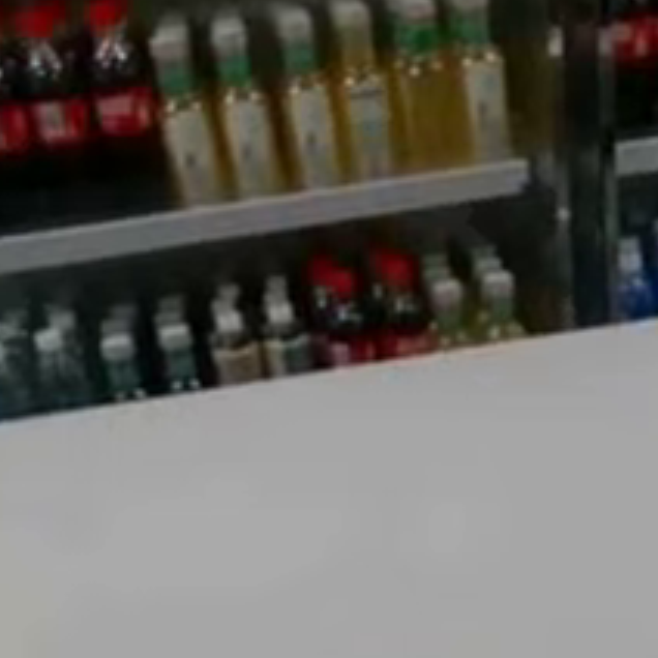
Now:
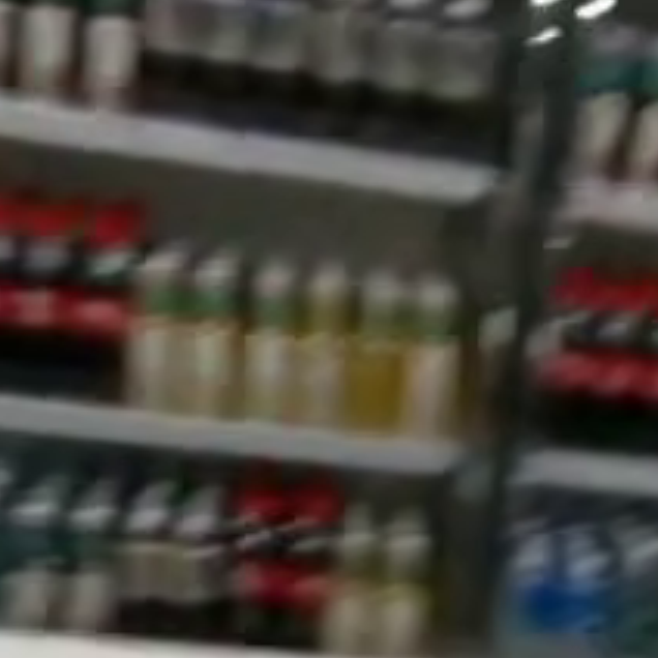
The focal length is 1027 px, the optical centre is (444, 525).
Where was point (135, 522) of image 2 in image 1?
[215, 332]
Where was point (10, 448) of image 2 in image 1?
[64, 291]
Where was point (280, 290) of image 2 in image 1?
[302, 32]
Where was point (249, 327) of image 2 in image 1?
[280, 84]
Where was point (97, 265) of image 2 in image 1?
[99, 58]
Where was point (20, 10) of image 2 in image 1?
out of view
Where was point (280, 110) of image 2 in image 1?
out of view
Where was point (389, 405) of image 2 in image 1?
[448, 131]
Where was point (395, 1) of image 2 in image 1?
out of view
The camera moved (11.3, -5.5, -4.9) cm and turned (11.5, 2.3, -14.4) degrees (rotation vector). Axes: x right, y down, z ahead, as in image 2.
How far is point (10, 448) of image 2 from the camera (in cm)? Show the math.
Same point in image 1: (64, 291)
Lens distortion: small
Corrected for the turn = (64, 291) rotated by (-11.5, -2.3, 14.4) degrees = (74, 407)
Shift in x = 74 - 10 = 64 px
Pixels from centre = 74 - 444 = -370 px
Depth = (focal length * move right - pixels from centre * move ahead) / shift = (1027 * 11.3 - (-370) * (-4.9)) / 64 = (11605.1 - 1813) / 64 = 9792.1 / 64 = 153.0 cm
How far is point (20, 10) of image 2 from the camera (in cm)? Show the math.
Same point in image 1: out of view, so can't triangulate
Depth by eye ~ 120.1 cm
